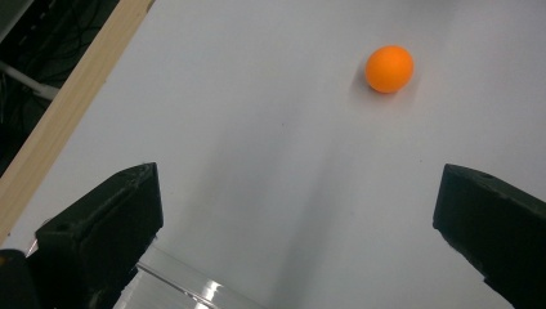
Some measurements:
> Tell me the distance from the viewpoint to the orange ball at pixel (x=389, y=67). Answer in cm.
23.3 cm
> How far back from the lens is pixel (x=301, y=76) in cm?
29.2 cm
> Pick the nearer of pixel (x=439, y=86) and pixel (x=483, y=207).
pixel (x=483, y=207)
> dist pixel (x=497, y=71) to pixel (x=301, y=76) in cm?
17.6 cm
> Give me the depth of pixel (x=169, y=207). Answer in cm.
27.3 cm
